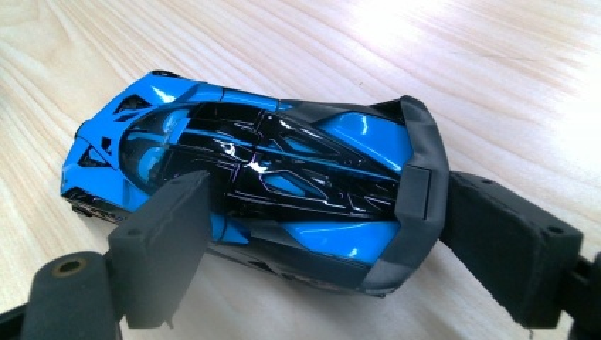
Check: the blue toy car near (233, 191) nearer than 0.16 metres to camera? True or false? true
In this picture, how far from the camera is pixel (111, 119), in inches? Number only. 4.2
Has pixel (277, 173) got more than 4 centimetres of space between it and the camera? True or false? true
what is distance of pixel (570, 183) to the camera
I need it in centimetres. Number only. 12.4
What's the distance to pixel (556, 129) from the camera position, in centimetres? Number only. 13.7
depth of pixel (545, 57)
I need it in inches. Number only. 6.2
